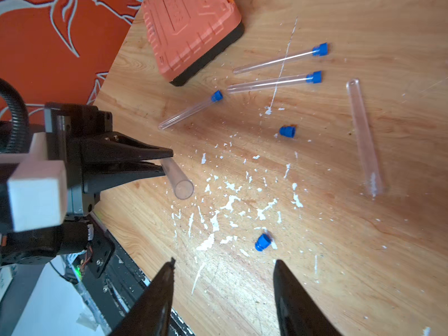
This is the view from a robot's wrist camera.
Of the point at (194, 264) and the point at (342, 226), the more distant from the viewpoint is the point at (194, 264).
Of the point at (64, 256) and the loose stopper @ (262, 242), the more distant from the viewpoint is the point at (64, 256).
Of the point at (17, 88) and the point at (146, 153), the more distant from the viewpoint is the point at (17, 88).
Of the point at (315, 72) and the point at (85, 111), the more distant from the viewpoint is the point at (315, 72).
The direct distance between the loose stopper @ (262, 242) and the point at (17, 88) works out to 698 mm.
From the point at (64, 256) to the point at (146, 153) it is 487 mm.
